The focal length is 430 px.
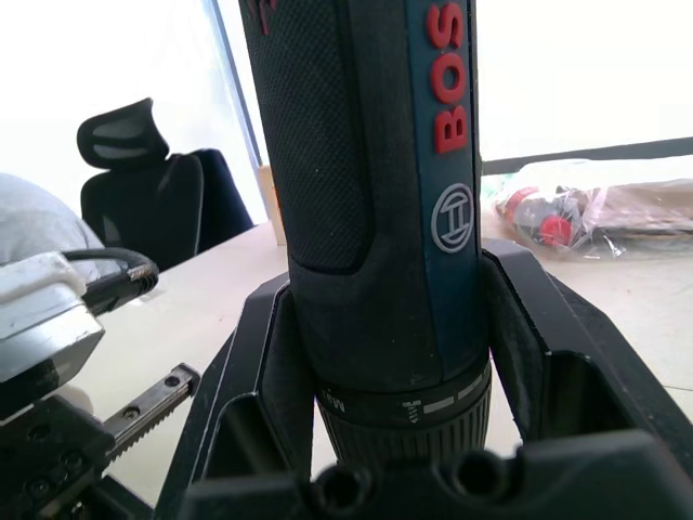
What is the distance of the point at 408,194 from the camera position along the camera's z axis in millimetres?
61

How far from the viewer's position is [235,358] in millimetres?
67

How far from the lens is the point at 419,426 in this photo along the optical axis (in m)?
0.077

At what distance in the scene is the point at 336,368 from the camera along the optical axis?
77 millimetres

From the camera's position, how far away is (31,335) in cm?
9.3

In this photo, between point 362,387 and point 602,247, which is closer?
point 362,387

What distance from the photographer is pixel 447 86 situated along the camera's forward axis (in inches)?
2.43

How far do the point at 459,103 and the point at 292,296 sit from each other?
0.143 ft

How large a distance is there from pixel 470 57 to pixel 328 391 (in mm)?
62

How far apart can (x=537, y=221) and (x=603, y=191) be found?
0.068m

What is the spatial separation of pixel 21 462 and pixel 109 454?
2.5 centimetres

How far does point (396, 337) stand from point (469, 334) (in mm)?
14

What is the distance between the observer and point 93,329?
0.102 metres

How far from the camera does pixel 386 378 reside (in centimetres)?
7.4

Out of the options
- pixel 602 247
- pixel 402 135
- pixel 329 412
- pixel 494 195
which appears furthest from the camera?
pixel 494 195

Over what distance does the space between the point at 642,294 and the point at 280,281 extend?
0.377 metres

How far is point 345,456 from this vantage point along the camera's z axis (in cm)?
8.6

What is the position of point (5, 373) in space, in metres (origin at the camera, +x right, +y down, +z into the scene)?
(-0.073, 0.025, 0.089)

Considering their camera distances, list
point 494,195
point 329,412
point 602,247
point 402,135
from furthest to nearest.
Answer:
point 494,195, point 602,247, point 329,412, point 402,135

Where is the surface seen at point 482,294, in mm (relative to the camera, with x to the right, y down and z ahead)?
(25, 7, 78)

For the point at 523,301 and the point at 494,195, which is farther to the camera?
the point at 494,195

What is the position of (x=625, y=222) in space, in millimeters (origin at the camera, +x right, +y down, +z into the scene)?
(284, -35, 430)

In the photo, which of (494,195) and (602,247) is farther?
(494,195)
